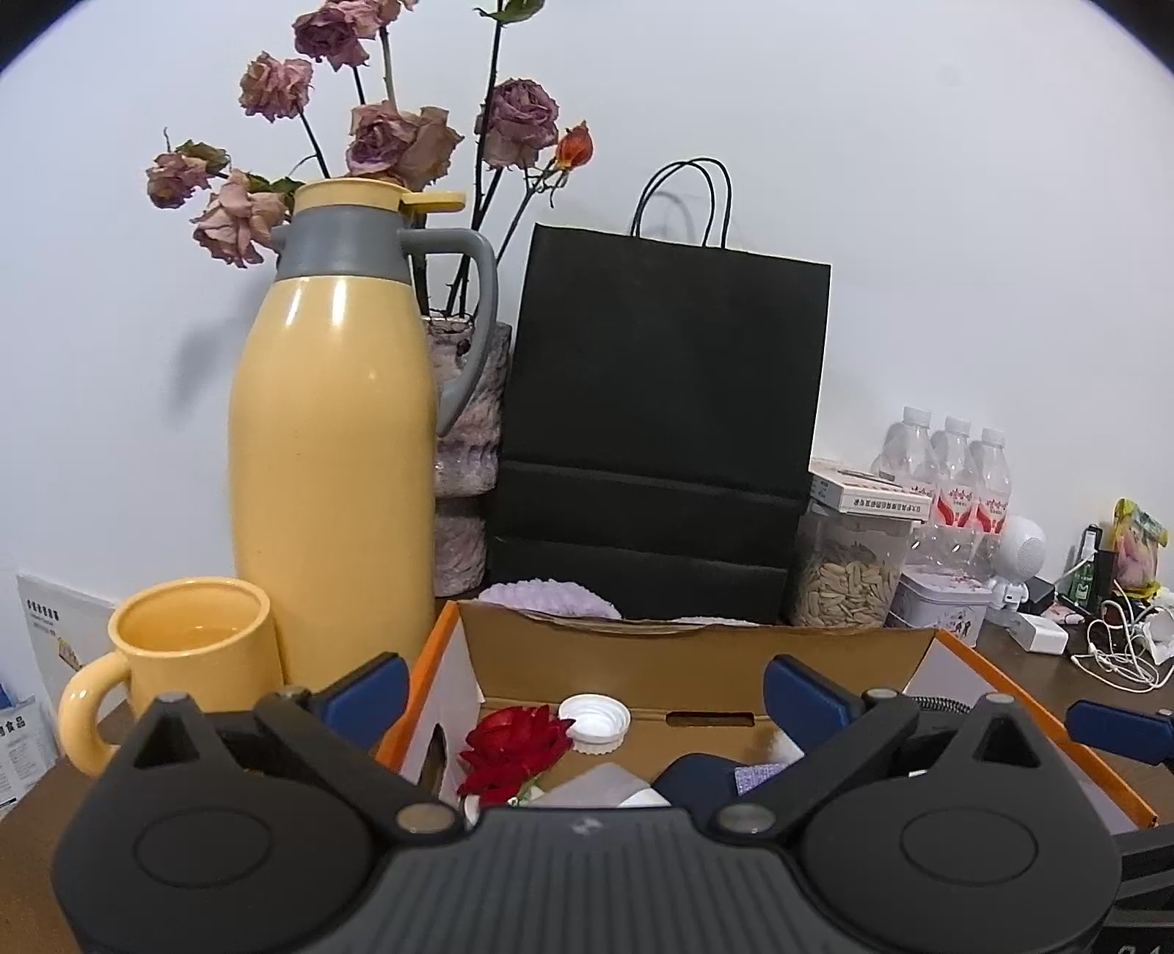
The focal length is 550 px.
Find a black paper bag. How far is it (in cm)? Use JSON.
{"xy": [661, 432], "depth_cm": 42.8}
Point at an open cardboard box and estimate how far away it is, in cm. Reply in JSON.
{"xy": [690, 650], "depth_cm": 31.1}
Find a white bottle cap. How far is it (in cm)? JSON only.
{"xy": [595, 723], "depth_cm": 28.8}
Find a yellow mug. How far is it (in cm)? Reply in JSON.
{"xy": [184, 661], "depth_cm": 19.0}
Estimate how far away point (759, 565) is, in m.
0.448
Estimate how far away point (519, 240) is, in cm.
47.9
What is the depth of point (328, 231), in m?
0.252
